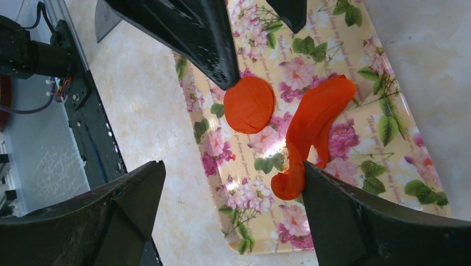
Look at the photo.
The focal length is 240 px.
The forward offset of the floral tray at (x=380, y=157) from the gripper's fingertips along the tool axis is 4 cm.
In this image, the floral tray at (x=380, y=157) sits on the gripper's right.
